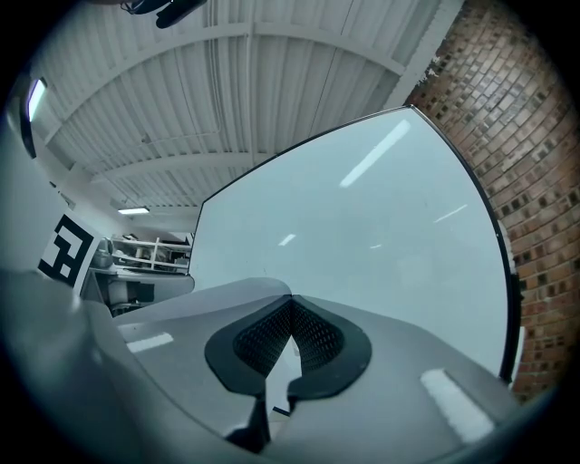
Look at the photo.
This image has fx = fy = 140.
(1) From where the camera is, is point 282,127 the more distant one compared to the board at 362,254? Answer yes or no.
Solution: yes
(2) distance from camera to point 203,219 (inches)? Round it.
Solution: Maybe 28 in.
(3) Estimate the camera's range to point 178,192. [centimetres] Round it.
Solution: The depth is 240 cm.
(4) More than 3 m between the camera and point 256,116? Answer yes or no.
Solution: no
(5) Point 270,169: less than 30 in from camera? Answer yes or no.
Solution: yes
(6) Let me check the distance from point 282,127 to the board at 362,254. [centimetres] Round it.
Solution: They're about 180 cm apart.
